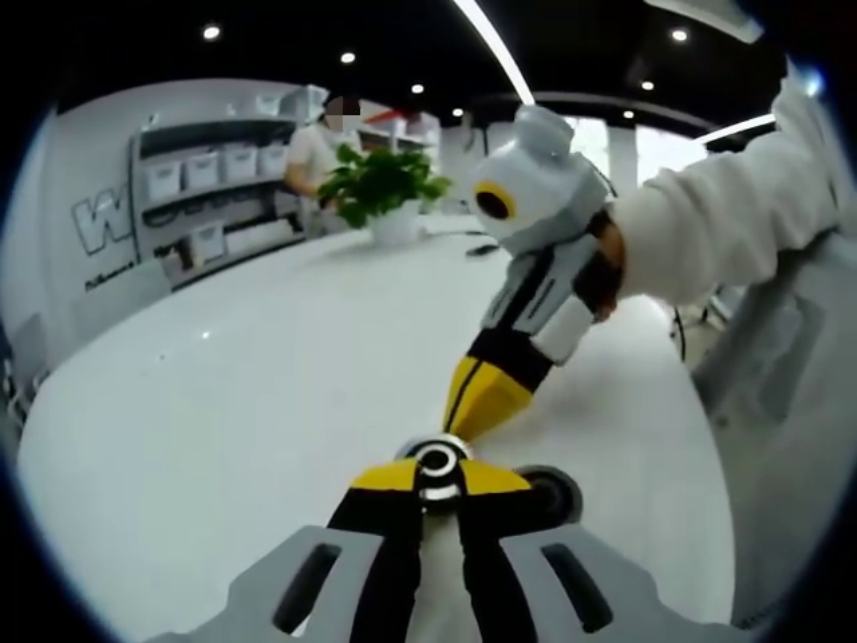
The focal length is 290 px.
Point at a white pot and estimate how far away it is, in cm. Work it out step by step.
Location: (397, 228)
Endpoints: (372, 234), (417, 219)
Apparent span = √((417 − 372)² + (234 − 219)²) = 47 px
Actual span ≈ 13.0 cm
Depth = focal length × actual span / apparent span = 290 × 13.0 / 47 = 80.2 cm
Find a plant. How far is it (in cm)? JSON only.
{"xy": [372, 184], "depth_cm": 64.5}
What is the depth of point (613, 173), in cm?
367.5
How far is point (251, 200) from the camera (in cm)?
205.6
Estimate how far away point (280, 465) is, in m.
0.142
